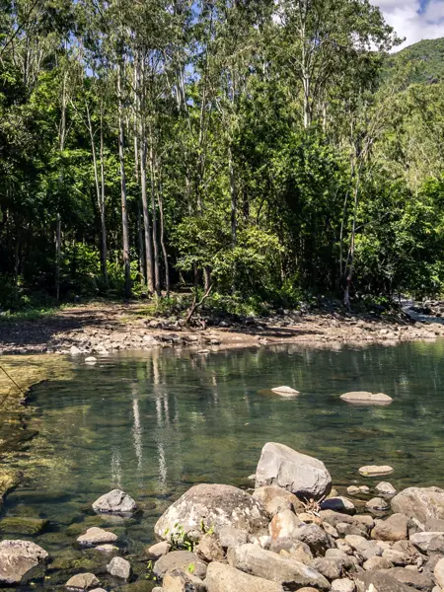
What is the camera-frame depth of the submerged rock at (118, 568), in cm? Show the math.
Edge pixels: (106, 568), (131, 568)
Physical span across the view ≈ 22.4 cm
Apparent span = 131 - 106 = 25 px
Focal length ≈ 600 px
Depth = focal length · physical span / apparent span = 600 · 22.4 / 25 = 537.6 cm
